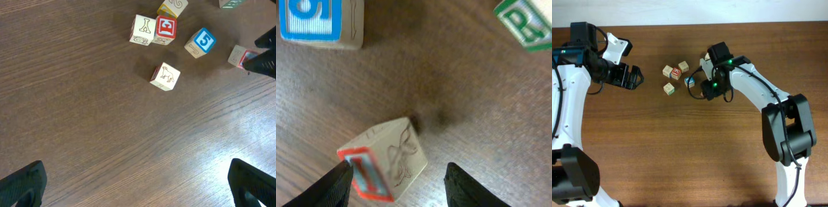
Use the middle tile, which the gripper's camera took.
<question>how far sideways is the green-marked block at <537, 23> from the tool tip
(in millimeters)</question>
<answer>right: 58 mm</answer>
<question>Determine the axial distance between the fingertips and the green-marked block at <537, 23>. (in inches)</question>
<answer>0.5 in</answer>
